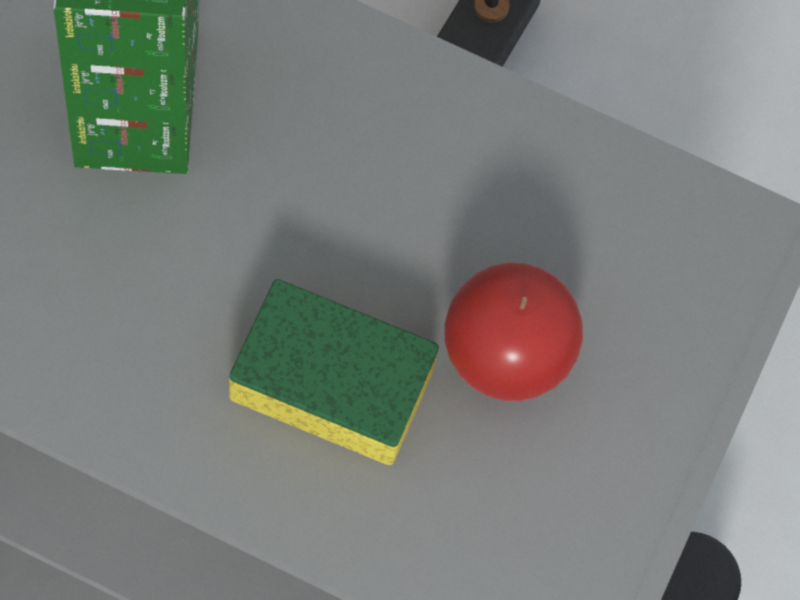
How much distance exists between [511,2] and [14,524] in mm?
634

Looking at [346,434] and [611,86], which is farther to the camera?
[611,86]

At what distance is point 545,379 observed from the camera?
42.28 inches

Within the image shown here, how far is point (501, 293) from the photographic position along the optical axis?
1.07 meters

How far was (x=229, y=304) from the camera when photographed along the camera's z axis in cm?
112.4

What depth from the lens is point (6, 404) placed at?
1.09 m

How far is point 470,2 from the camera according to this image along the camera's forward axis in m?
1.70

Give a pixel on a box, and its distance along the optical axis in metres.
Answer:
(129, 81), 1.058 metres

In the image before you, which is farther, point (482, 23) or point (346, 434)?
point (482, 23)

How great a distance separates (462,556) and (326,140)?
0.24m

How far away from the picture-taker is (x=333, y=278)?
113.5cm

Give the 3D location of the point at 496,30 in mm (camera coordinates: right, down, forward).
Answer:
(76, -212, 1693)

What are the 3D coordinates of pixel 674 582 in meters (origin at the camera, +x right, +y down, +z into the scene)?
(0.185, 0.191, 1.450)

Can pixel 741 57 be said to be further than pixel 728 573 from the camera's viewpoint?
Yes

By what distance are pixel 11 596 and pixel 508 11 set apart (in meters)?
0.60

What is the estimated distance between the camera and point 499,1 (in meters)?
1.70

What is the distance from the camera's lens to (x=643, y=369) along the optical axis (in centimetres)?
112.9

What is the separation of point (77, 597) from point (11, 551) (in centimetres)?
5.9
